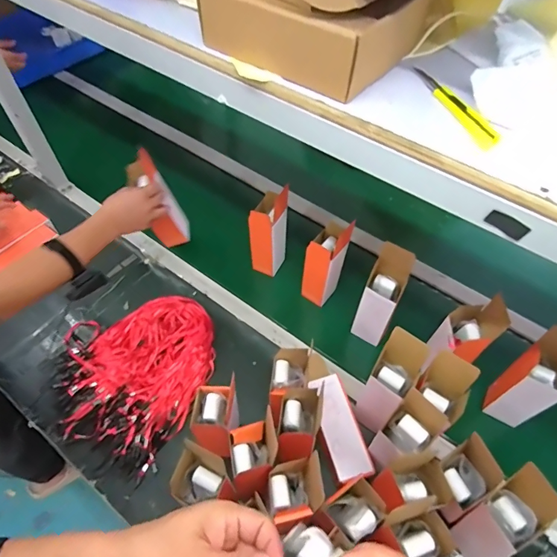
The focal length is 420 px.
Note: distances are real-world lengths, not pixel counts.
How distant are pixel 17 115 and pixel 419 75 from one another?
3.330ft

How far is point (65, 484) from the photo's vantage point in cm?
138.3

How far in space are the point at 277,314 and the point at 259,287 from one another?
0.096m

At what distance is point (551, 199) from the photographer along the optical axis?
1.202 feet

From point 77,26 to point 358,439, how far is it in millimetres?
816

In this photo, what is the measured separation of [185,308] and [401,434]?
499mm

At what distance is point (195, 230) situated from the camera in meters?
1.705

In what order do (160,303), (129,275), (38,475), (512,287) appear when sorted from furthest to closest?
(38,475) → (512,287) → (129,275) → (160,303)

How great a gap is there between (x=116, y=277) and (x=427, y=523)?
31.60 inches

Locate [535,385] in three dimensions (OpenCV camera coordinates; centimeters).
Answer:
(41.7, 17.4, 67.7)

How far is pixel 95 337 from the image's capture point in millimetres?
885

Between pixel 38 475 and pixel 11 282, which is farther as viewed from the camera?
pixel 38 475

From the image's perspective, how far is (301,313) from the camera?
1059 mm

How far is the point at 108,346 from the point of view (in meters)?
0.837

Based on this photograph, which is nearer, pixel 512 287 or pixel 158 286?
pixel 158 286

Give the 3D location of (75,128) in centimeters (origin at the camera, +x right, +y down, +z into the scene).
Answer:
(-77.3, -57.3, 158.9)

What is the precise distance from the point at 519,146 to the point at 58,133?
1650 mm

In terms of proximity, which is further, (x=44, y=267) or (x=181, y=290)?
(x=181, y=290)

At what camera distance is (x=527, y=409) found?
719mm

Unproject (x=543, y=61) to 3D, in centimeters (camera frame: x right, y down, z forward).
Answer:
(26.6, -21.7, 41.8)

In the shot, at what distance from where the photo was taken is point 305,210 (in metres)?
1.066

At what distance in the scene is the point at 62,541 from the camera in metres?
0.320

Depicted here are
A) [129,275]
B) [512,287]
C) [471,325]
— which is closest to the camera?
[471,325]
